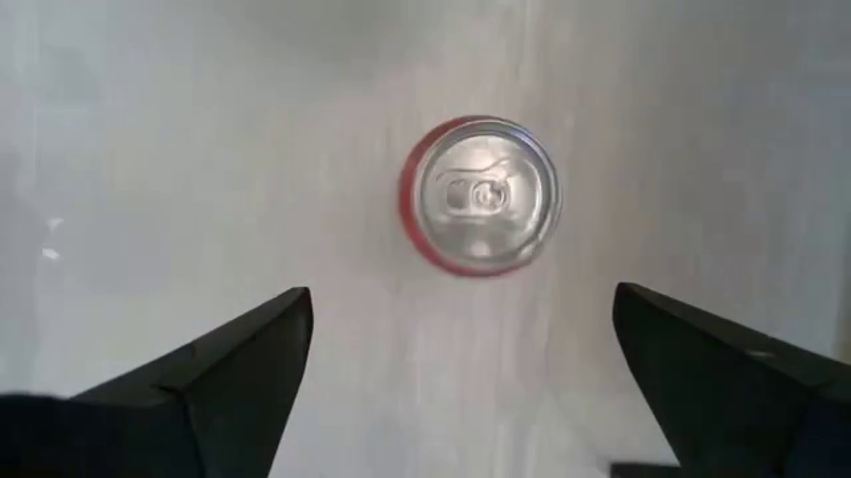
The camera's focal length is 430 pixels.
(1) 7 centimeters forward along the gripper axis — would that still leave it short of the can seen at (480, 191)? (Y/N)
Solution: Y.
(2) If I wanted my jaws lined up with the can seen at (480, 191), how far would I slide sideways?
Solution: 25 millimeters right.
